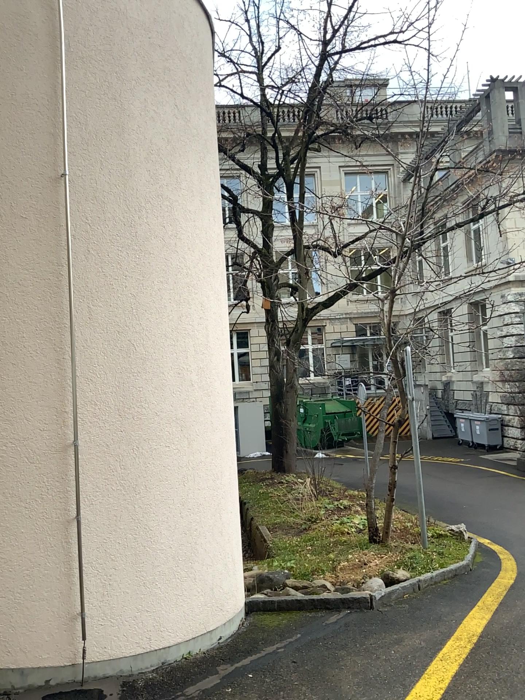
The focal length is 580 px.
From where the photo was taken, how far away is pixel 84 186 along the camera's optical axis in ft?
11.1

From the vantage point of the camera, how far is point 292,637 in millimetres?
3834

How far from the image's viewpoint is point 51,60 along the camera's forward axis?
334 cm

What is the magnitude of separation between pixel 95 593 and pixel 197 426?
1135 millimetres

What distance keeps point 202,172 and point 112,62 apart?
883 millimetres

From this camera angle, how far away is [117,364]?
3.40 meters

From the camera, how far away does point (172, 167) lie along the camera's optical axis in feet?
12.6

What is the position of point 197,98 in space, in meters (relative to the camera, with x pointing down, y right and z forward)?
(-1.72, -0.45, 4.10)

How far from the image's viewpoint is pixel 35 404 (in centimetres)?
317

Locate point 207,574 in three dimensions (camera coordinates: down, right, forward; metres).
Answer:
(1.50, -0.35, 3.78)

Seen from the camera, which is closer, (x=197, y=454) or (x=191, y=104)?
(x=197, y=454)

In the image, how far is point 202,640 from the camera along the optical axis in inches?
145

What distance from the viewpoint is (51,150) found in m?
3.29

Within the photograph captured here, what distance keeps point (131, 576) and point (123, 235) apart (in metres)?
1.99

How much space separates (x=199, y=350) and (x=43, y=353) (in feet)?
3.39

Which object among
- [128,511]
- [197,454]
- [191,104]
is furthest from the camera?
[191,104]

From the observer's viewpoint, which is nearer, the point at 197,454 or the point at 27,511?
the point at 27,511

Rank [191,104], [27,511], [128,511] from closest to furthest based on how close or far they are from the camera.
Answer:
[27,511], [128,511], [191,104]

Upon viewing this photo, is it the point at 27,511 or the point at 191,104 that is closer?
the point at 27,511

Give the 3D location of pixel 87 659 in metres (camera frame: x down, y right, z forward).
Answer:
(1.72, -0.95, 3.17)

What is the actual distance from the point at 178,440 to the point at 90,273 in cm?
114

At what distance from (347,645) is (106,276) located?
2738mm

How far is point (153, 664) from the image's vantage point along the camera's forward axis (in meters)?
3.36
